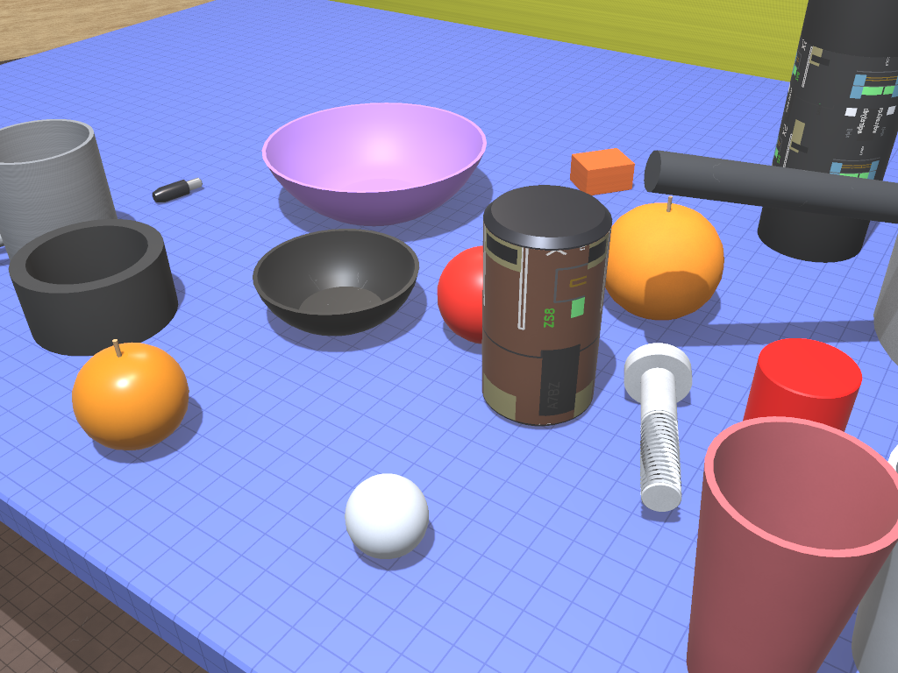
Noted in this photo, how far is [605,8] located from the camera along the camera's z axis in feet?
3.319

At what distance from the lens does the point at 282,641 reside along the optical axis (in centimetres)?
37.0

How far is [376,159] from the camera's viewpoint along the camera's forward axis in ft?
2.465

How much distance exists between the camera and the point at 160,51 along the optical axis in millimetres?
1059

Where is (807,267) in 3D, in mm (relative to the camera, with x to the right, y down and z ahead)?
(261, -50, 616)

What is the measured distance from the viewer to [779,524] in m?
0.338

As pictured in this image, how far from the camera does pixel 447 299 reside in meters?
0.520

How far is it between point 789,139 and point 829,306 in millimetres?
121

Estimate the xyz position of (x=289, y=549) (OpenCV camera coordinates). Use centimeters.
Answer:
(-7.7, 10.4, 41.2)

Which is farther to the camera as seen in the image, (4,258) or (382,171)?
(382,171)

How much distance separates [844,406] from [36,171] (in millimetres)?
510

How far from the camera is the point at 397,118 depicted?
2.467 ft

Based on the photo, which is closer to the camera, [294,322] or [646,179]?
[646,179]

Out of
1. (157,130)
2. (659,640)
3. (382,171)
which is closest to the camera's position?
(659,640)

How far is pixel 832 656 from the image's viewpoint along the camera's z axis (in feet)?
1.181

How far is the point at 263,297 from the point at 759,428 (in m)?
0.320

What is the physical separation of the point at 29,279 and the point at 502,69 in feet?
2.037
